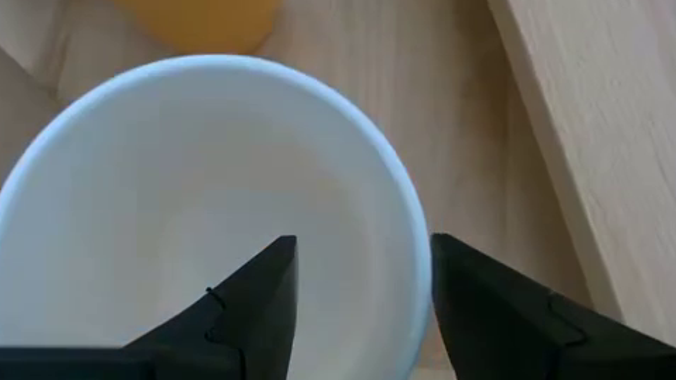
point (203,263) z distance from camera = 15.0 centimeters.
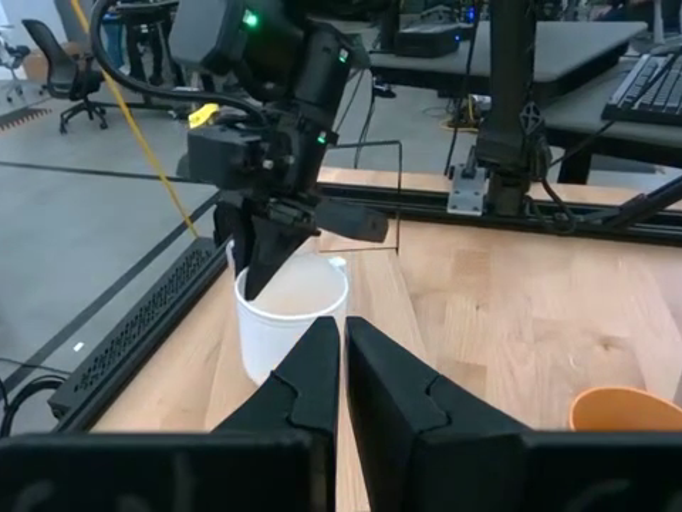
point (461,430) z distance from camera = 5.9 centimeters.
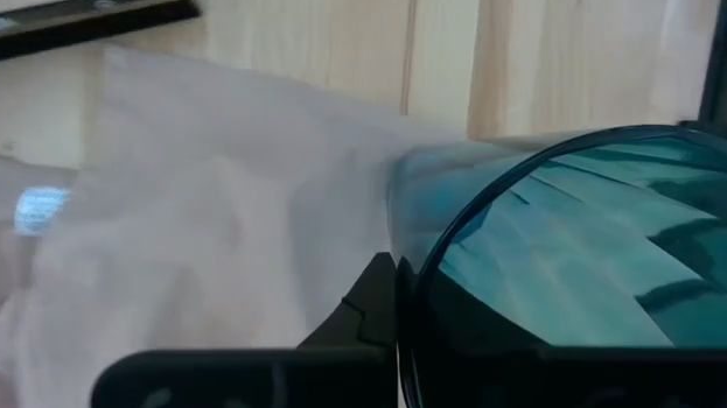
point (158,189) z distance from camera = 21.1 centimeters.
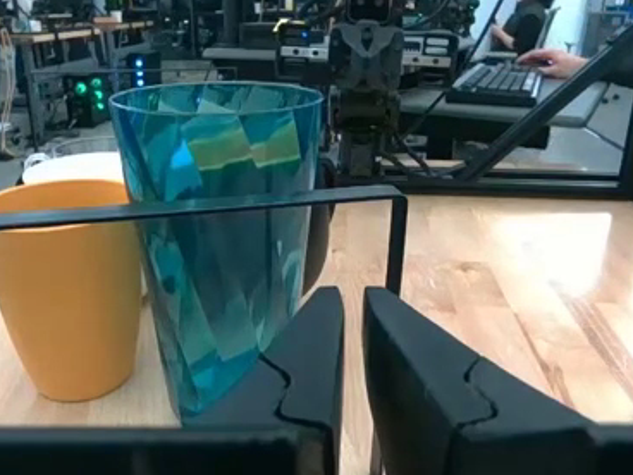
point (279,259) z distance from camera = 23.5 centimeters.
